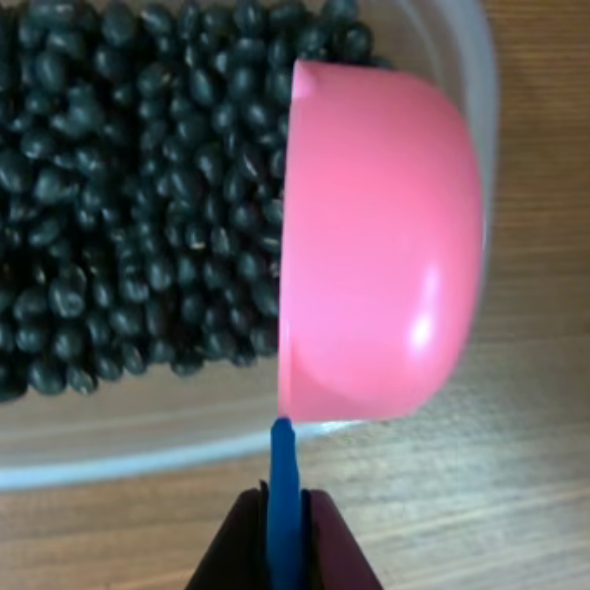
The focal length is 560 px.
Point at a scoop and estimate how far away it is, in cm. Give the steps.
Pixel: (382, 179)
Endpoints: (284, 240), (482, 249)
Size in the image = √((482 - 284)² + (249 - 240)²) = 198 px
True size ≈ 3.8 cm
Depth = focal length × true size / size in the image = 560 × 3.8 / 198 = 10.7 cm
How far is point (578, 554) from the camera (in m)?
0.29
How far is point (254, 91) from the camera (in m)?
0.15
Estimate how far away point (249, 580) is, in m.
0.06
